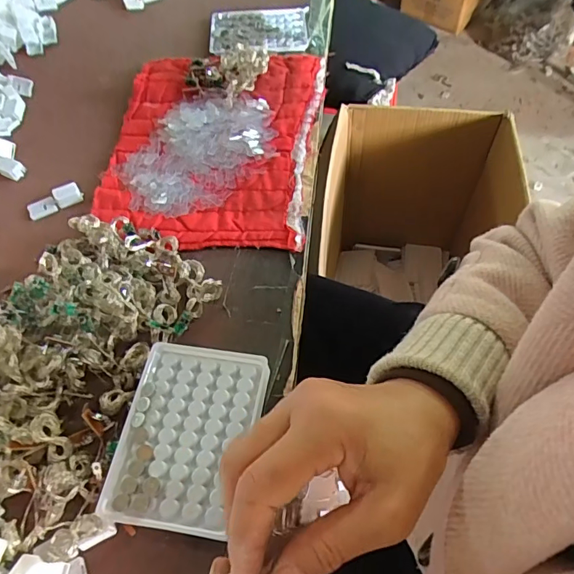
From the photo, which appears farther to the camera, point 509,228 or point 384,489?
point 509,228

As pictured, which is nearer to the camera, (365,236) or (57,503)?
(57,503)

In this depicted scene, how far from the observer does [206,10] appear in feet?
2.374

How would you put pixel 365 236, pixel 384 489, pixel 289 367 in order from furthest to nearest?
pixel 365 236
pixel 289 367
pixel 384 489

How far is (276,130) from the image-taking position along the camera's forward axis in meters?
0.529

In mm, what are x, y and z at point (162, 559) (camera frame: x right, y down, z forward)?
(-87, 192, 316)

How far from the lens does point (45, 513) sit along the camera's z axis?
319mm

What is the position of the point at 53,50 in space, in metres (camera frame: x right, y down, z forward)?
(-0.324, -0.329, 0.669)

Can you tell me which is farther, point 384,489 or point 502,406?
point 502,406

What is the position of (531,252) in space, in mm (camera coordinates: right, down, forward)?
(170, -23, 313)

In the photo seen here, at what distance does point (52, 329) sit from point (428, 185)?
890mm

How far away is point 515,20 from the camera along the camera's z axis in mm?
1785

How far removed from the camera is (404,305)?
1.841 ft

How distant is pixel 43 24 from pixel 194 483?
0.682 meters

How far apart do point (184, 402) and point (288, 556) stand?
7.04 inches

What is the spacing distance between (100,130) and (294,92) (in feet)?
0.771

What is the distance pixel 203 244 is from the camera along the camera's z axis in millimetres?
453

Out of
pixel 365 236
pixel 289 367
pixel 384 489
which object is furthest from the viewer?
pixel 365 236

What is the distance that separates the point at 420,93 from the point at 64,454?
171.1cm

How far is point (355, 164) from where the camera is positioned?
0.983m

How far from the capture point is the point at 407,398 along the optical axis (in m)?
0.231

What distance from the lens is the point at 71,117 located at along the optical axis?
58.8 centimetres

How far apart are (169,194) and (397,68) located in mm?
786
